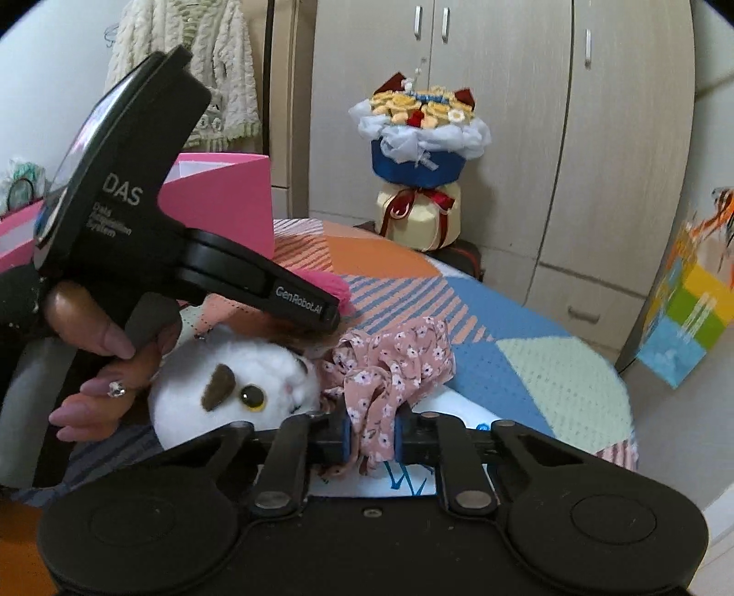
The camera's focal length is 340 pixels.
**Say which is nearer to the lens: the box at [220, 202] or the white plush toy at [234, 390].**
The white plush toy

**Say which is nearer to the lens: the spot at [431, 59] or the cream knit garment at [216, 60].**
The spot at [431, 59]

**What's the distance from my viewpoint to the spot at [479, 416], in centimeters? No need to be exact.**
17 cm

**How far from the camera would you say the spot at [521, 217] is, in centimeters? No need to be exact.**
78 cm

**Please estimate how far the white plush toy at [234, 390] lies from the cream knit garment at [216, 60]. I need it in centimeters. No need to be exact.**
120 cm

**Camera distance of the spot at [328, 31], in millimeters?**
696 mm

